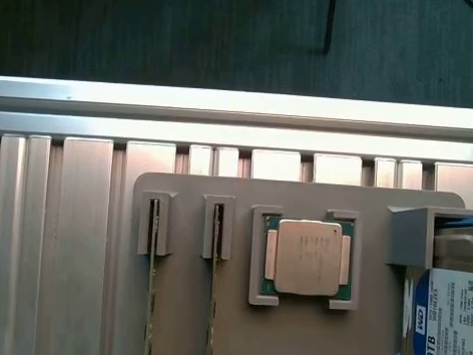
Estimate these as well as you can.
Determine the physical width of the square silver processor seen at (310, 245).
37mm
